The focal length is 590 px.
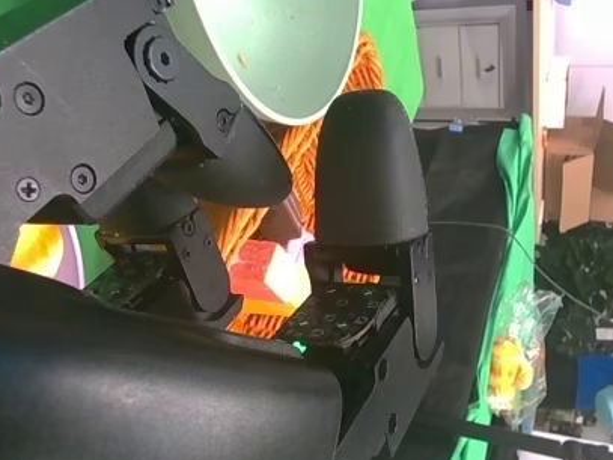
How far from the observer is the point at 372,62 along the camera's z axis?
1.461 feet

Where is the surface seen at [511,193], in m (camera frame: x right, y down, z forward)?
(0.449, -0.079, 1.250)

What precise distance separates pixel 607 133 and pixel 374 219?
2727mm

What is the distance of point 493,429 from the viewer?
0.856 meters

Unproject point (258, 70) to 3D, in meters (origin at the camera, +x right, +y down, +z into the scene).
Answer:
(-0.028, -0.094, 0.349)

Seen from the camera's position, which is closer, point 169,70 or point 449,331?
point 169,70

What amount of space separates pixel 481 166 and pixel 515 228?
0.593 feet

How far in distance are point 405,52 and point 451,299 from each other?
0.495m

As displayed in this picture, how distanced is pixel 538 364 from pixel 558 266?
13.034 feet

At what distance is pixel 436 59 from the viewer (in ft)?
8.116

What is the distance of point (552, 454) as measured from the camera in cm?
81.1

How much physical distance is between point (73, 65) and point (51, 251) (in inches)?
7.64

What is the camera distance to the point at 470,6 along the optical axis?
2.381 m

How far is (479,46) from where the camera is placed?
7.755ft

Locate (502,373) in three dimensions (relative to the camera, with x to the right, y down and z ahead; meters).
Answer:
(0.364, 0.266, 1.057)

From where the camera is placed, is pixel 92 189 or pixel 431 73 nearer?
pixel 92 189

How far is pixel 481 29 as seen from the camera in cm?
232.7

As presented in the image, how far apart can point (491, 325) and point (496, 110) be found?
1.663 m

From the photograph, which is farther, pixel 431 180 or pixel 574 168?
pixel 574 168

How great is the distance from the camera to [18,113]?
0.088 metres

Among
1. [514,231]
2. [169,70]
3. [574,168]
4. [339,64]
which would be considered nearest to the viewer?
[169,70]

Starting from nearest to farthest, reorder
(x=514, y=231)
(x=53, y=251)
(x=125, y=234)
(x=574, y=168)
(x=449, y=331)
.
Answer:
(x=125, y=234), (x=53, y=251), (x=449, y=331), (x=514, y=231), (x=574, y=168)

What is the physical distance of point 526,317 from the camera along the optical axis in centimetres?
107.0
